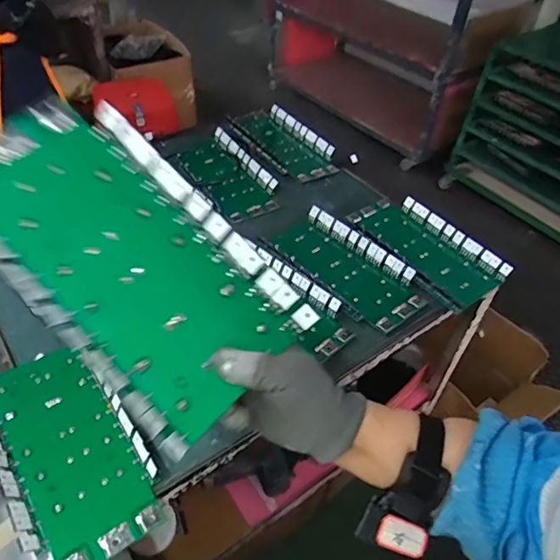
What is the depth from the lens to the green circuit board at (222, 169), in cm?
100.8
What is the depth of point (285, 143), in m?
1.094
